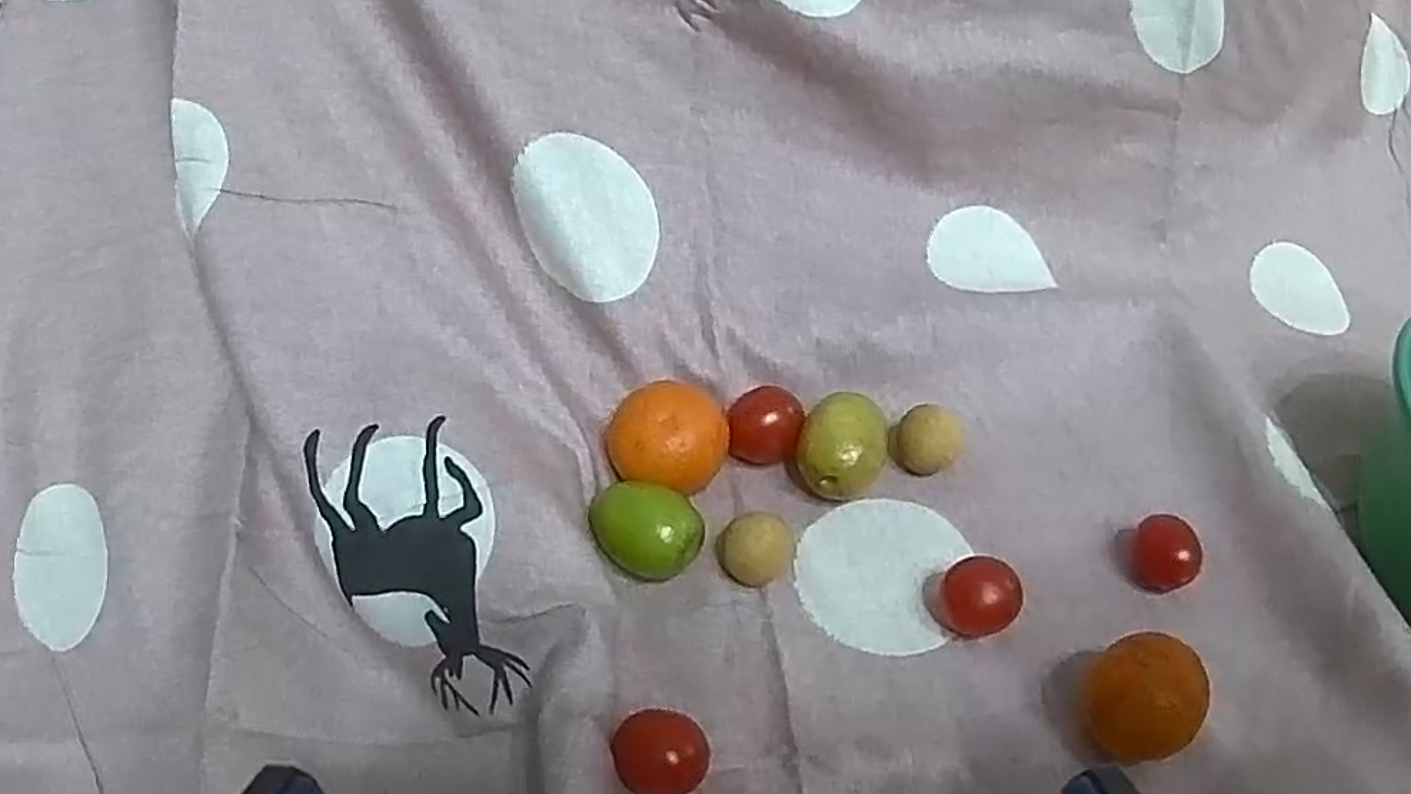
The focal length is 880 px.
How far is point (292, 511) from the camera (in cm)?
28.6
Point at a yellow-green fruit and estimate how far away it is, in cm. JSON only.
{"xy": [752, 550], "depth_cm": 30.9}
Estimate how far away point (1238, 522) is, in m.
0.292
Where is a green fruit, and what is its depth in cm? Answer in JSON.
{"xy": [648, 530], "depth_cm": 30.7}
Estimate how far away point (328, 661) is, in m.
0.283
